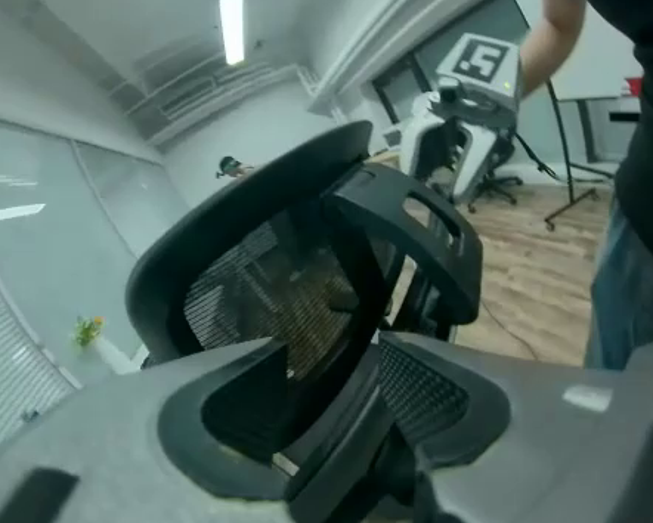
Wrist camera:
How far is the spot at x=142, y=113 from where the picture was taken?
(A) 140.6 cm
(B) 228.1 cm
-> B
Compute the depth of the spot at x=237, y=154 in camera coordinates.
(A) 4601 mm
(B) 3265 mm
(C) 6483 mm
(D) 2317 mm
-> B
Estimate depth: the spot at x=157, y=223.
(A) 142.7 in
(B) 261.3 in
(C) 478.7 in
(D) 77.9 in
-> D
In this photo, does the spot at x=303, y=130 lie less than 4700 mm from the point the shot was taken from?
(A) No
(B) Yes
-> B
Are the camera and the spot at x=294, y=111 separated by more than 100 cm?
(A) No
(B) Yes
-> B
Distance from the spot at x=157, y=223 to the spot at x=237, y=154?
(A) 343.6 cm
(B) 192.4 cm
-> B
